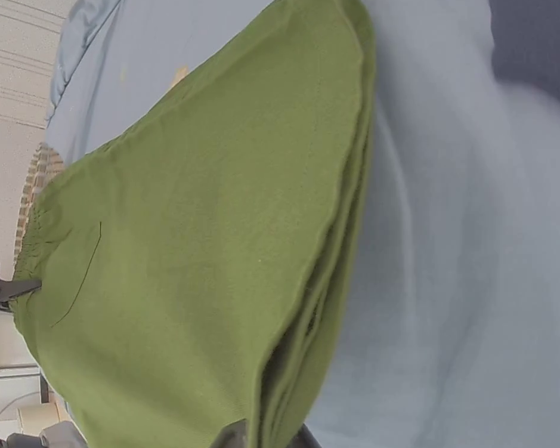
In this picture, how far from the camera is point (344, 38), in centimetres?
I'd estimate 12.8cm.
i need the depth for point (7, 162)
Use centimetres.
It's about 204.7cm away.
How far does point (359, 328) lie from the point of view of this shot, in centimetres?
About 12.3cm from the camera.
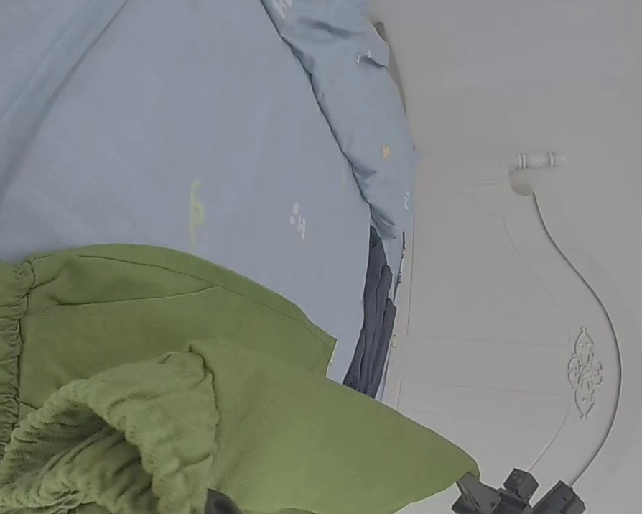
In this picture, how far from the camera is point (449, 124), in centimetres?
I'd estimate 157.4cm.
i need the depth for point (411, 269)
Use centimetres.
It's about 125.1cm away.
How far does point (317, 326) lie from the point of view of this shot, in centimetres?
About 50.9cm from the camera.
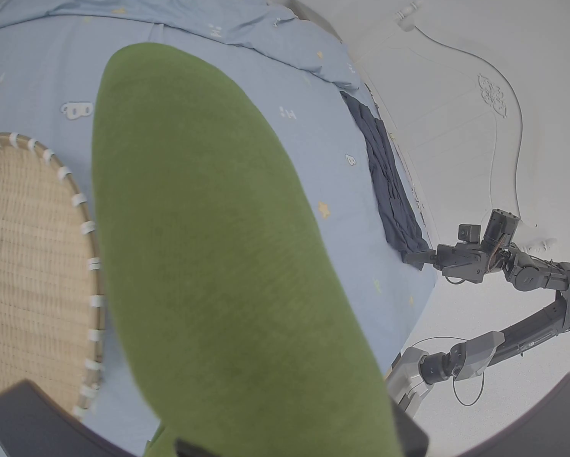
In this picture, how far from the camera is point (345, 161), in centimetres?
I'd estimate 51.5cm.
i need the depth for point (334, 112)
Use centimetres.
It's about 56.5cm away.
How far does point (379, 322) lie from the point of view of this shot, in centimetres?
About 42.1cm from the camera.
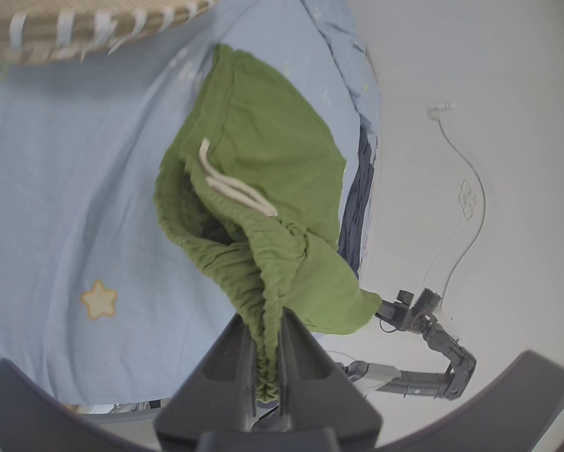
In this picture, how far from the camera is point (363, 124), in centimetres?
I'd estimate 78.3cm.
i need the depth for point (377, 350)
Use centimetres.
It's about 82.9cm away.
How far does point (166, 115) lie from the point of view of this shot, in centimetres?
About 14.6cm from the camera.
